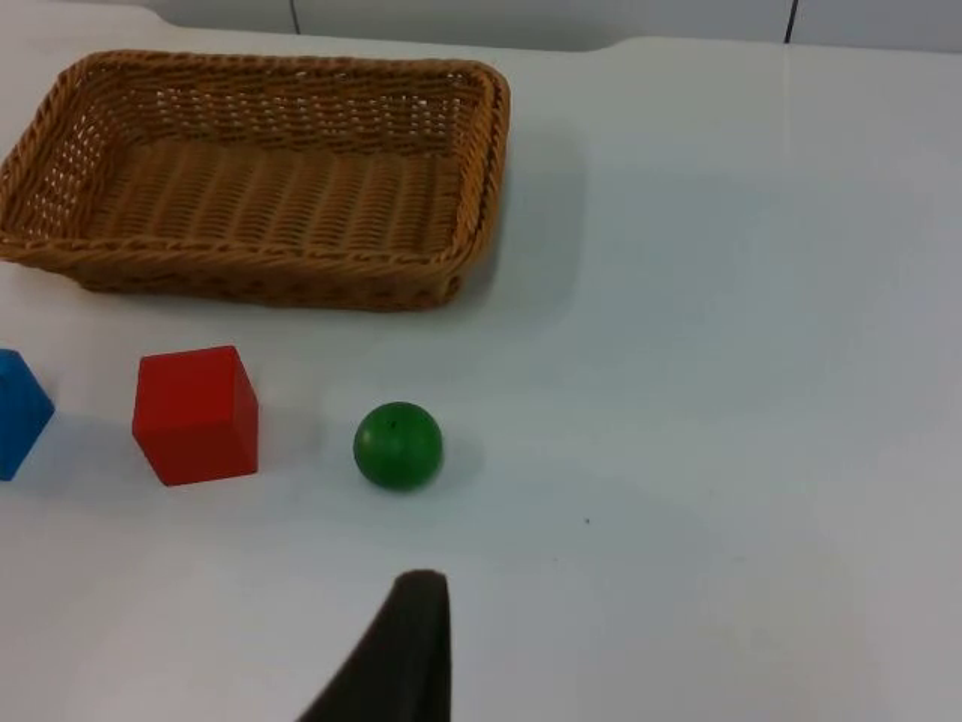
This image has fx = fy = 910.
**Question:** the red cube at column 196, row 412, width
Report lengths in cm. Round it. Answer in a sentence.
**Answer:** The width of the red cube at column 196, row 412 is 6 cm.

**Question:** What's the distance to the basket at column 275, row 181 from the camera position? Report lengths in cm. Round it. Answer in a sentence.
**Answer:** From the lens, the basket at column 275, row 181 is about 61 cm away.

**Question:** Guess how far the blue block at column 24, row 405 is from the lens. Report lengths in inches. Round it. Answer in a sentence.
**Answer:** Along the camera's viewing axis, the blue block at column 24, row 405 is 19 in out.

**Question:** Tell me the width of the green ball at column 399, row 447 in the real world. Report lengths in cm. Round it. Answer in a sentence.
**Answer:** The real width of the green ball at column 399, row 447 is roughly 4 cm.

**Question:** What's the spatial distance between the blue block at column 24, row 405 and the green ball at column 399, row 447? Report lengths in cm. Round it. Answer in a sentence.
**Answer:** Measured point to point, the blue block at column 24, row 405 and the green ball at column 399, row 447 are 21 cm apart.

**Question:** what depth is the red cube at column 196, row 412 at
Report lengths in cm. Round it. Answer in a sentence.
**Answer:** Seen from the camera, the red cube at column 196, row 412 lies at a depth of 44 cm.

